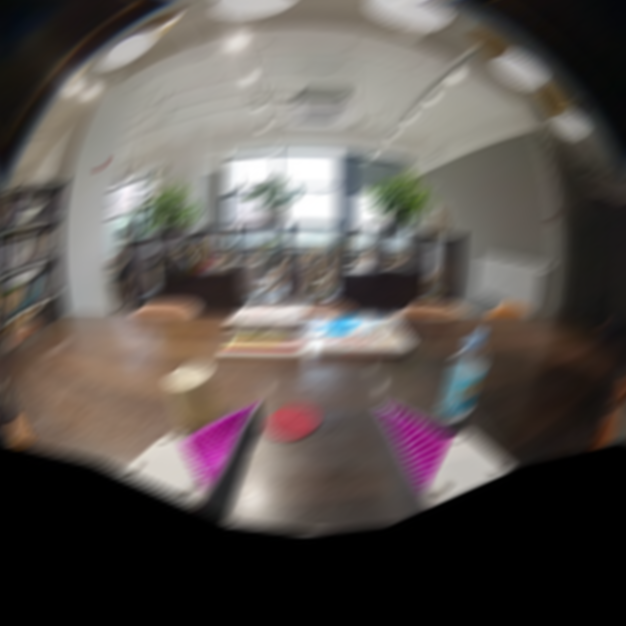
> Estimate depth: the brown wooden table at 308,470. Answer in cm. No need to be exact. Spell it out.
Thirty centimetres.
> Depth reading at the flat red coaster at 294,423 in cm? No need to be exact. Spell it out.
Forty centimetres.
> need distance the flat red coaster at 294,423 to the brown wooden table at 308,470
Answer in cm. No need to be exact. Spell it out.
Eleven centimetres.
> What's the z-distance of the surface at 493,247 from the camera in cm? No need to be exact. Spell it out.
Three hundred sixteen centimetres.
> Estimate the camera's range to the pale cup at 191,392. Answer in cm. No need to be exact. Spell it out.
Thirty-five centimetres.
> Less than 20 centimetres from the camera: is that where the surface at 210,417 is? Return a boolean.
False
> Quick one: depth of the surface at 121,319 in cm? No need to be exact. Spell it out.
Ninety-three centimetres.
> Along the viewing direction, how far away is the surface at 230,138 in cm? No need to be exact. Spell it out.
Four hundred ninety-five centimetres.
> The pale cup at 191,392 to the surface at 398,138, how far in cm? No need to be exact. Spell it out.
Six hundred ninety-three centimetres.
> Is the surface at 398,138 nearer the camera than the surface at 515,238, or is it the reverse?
The surface at 515,238.
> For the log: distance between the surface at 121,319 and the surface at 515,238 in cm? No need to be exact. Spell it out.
Four hundred forty-four centimetres.
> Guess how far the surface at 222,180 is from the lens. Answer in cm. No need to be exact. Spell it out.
Five hundred sixty-four centimetres.
